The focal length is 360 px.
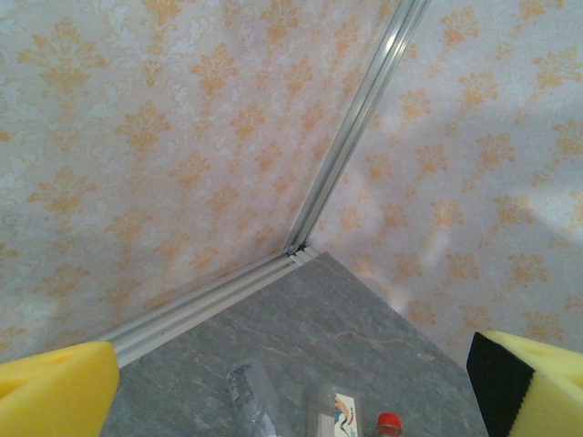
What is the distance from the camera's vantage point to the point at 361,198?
0.693 metres

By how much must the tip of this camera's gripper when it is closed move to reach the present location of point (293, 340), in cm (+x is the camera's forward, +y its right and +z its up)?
(46.8, 0.9, -15.6)

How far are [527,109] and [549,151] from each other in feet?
0.214

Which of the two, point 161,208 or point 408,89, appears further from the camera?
point 408,89

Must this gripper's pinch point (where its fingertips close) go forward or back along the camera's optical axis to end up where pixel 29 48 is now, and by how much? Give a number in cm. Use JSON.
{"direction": "forward", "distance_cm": 15.1}

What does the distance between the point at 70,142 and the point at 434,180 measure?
52.2 centimetres

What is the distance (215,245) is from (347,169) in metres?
0.294

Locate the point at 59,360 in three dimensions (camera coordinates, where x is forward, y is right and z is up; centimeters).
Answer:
(8.0, -5.1, -3.2)

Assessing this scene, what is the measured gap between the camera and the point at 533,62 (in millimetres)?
477

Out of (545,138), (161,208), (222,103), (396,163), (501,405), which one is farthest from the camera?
(396,163)

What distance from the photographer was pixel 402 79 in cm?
59.0

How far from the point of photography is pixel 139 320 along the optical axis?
21.42 inches

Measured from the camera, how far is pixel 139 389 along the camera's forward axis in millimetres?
428

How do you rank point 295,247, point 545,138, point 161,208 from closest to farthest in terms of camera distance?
point 161,208
point 545,138
point 295,247

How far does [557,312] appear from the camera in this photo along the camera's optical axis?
0.532 metres

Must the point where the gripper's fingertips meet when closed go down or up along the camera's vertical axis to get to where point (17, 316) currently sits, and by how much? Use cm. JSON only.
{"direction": "down", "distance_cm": 7.0}

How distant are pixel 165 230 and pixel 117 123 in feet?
0.589

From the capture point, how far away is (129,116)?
331 mm

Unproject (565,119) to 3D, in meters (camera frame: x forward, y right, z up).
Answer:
(0.471, 0.370, 0.132)

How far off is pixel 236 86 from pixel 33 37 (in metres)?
0.200

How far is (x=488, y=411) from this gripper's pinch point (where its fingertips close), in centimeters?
4.9

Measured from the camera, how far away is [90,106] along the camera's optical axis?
0.299m

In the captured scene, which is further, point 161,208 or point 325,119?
point 325,119

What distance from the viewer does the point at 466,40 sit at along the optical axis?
0.518 m

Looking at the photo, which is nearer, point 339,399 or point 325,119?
point 339,399

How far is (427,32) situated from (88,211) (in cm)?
53.7

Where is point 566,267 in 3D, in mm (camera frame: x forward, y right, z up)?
(511, 402, -69)
